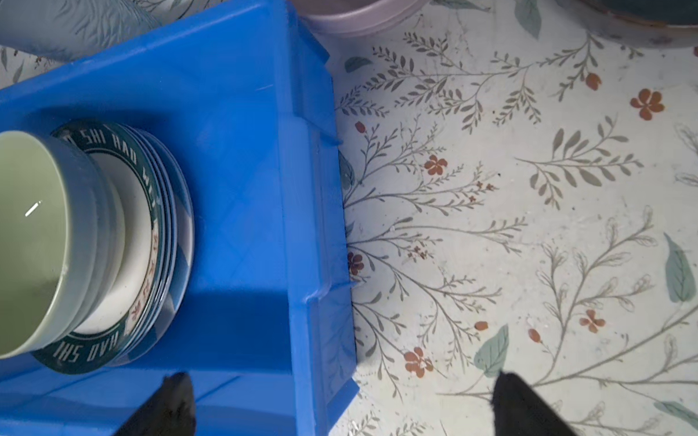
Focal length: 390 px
please estimate depth for the spot at <628, 140>
Tell me briefly.
Answer:
The distance from the camera to the spot at <628, 140> is 9 inches.
please estimate depth for the spot at <547, 200>
Tell me briefly.
Answer:
The distance from the camera to the spot at <547, 200> is 10 inches.
please estimate depth for the spot at <207, 209>
Tell me briefly.
Answer:
The distance from the camera to the spot at <207, 209> is 13 inches.
please estimate depth for the spot at <686, 225>
Tell me briefly.
Answer:
The distance from the camera to the spot at <686, 225> is 9 inches.
please estimate depth for the spot at <632, 118>
Tell me briefly.
Answer:
The distance from the camera to the spot at <632, 118> is 9 inches.
please estimate depth for the spot at <483, 33>
Tell me briefly.
Answer:
The distance from the camera to the spot at <483, 33> is 10 inches.
Along the viewing direction, how far away is the spot at <18, 160>? Tell me briefly.
Answer:
Seen from the camera, the spot at <18, 160> lies at a depth of 12 inches.
